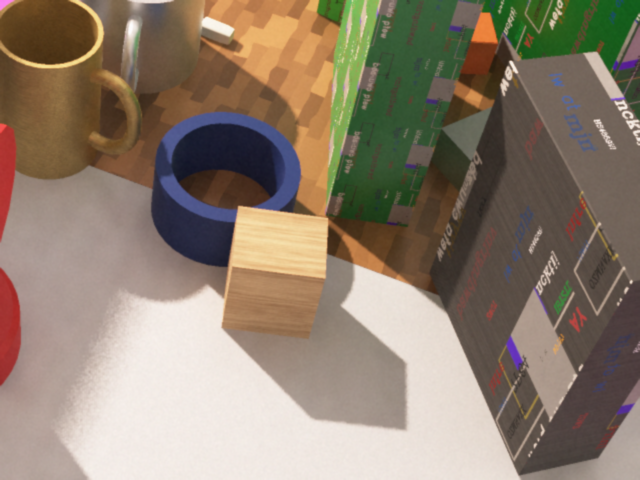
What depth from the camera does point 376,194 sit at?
88.3cm

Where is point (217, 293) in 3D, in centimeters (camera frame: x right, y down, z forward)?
(-6.7, 3.5, 84.8)

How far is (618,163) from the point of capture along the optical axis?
0.693 m

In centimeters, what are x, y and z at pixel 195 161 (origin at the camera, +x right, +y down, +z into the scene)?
(-8.7, -5.5, 89.8)

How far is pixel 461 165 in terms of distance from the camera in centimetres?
92.3

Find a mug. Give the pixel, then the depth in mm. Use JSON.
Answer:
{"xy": [150, 40], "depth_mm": 908}

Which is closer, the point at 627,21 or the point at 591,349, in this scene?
the point at 591,349

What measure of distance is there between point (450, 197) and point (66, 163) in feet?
0.898

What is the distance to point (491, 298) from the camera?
2.616ft

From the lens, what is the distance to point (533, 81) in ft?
2.370

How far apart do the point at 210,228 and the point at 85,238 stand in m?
0.090

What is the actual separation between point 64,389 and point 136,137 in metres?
0.176

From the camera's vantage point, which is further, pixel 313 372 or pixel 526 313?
pixel 313 372

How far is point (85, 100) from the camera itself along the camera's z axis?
2.759ft

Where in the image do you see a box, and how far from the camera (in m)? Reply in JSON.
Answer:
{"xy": [550, 261], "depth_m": 0.718}

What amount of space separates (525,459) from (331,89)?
339 mm

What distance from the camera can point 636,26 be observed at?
86.8cm

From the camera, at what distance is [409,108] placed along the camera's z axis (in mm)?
817

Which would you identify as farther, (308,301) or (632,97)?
(632,97)
